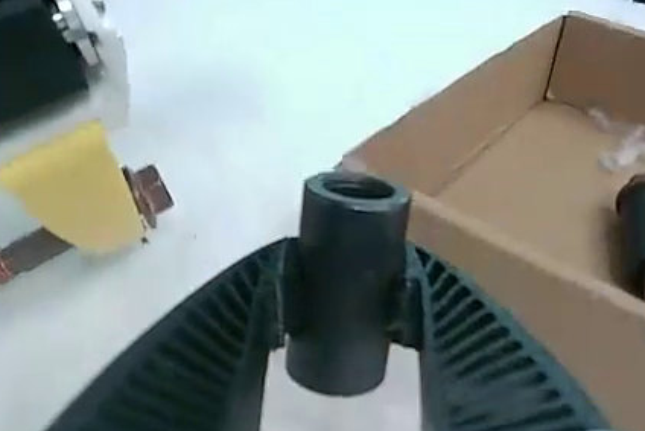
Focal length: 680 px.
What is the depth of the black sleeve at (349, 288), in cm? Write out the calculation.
Actual size ≈ 4.0 cm
Endpoints: (349, 171), (349, 396)
Apparent size = 396 - 171 = 225 px
Depth = focal length * actual size / apparent size = 680 * 4.0 / 225 = 12.1 cm
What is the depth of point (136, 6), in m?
0.41
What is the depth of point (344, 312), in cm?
11.8
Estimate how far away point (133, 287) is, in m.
0.20
